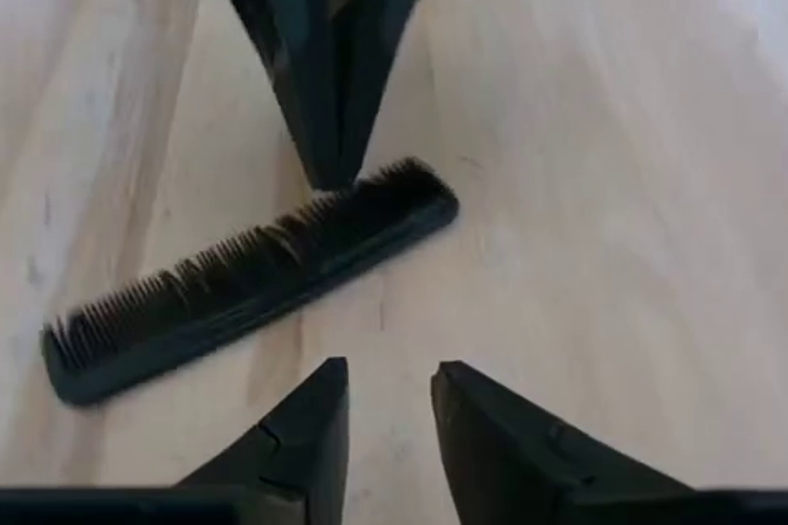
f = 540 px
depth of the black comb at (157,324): 14 cm
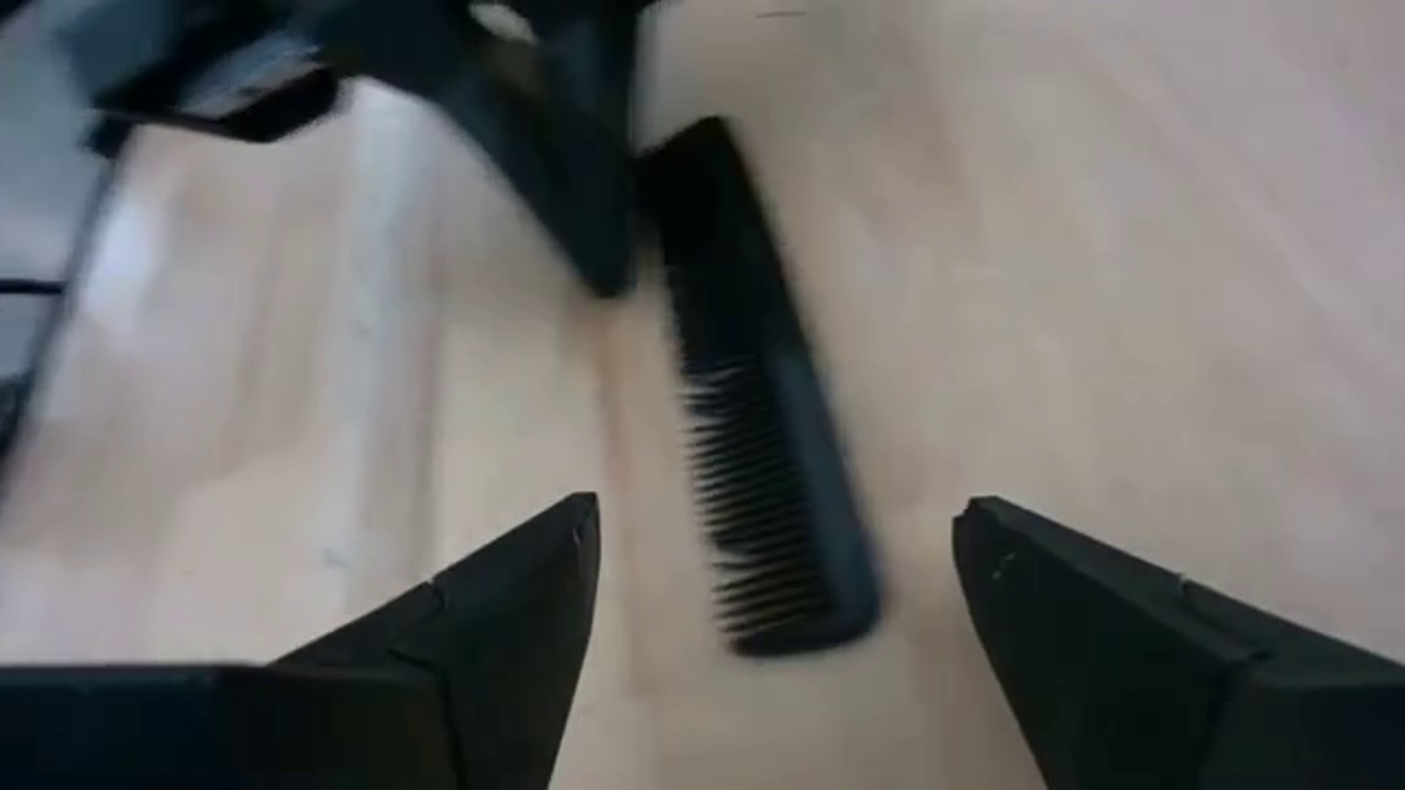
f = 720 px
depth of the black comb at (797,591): 12 cm
